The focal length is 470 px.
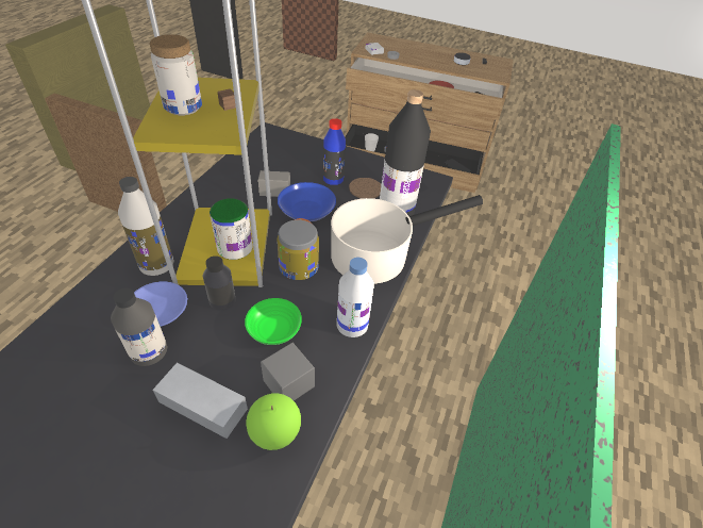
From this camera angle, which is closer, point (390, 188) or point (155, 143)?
point (155, 143)

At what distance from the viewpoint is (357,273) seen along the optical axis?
783 millimetres

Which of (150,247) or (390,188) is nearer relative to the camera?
(150,247)

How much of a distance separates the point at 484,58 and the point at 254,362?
2329mm

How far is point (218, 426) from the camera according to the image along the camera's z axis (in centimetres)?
71.9

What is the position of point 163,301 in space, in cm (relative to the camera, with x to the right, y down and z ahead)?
(-36.6, 7.3, 91.6)

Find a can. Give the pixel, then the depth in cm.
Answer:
(231, 228), 92.1 cm

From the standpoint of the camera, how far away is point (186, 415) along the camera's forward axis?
757mm

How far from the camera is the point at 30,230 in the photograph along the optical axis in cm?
235.9

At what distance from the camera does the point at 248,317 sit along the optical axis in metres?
0.875

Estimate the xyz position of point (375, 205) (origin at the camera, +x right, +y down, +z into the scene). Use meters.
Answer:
(0.054, -0.129, 1.042)

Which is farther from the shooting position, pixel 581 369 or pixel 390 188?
pixel 390 188

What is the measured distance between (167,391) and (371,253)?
43.3 centimetres

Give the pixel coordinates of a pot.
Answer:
[380,233]

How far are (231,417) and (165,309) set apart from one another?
0.288m

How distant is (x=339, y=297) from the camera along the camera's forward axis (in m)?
0.833

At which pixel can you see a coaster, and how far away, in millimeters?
(365,187), 1208 millimeters

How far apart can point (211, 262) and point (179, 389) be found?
8.92 inches

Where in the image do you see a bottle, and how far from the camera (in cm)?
(141,229), 87.7 cm

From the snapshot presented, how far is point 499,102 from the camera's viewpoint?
89.65 inches

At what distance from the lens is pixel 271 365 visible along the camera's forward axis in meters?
0.765
